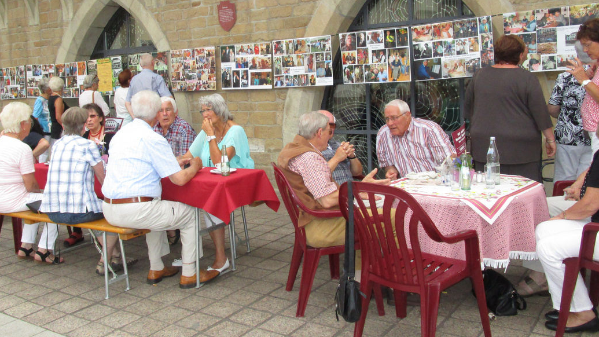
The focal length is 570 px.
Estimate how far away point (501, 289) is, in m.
3.480
